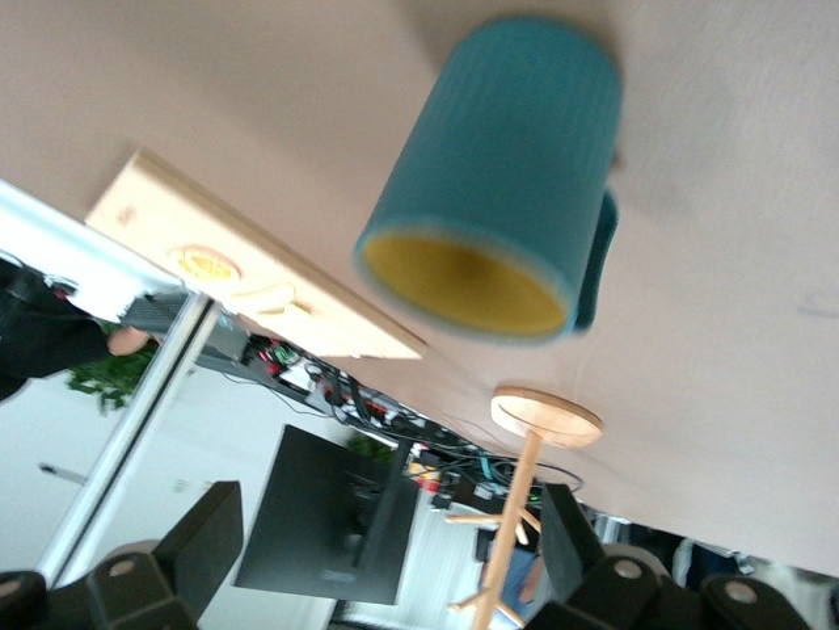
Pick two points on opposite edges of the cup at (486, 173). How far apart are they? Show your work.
Actual size ≈ 7.5 cm
Endpoints: (398, 159), (604, 192)
Apparent size = sqrt((604 - 398)^2 + (192 - 159)^2) = 209 px
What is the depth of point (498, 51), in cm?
18.2
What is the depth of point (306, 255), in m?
0.46
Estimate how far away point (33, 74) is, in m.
0.34
